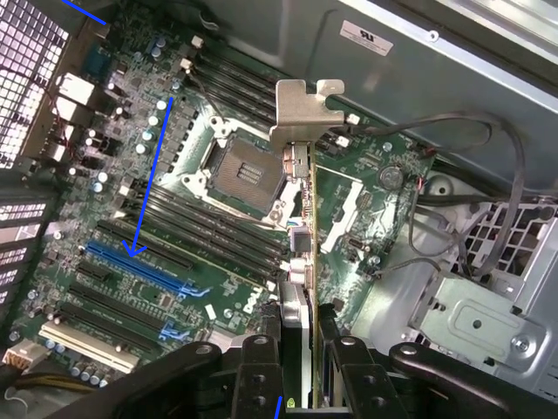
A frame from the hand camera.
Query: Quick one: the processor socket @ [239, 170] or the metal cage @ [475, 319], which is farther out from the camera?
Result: processor socket
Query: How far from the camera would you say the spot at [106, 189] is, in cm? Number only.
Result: 30.0
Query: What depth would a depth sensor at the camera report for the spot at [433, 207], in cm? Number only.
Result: 32.6
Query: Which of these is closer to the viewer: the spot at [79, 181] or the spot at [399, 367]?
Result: spot at [399, 367]
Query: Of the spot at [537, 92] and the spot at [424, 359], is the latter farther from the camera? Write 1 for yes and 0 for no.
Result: 0
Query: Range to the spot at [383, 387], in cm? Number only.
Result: 8.0
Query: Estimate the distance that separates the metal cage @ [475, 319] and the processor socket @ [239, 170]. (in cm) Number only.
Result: 21.2
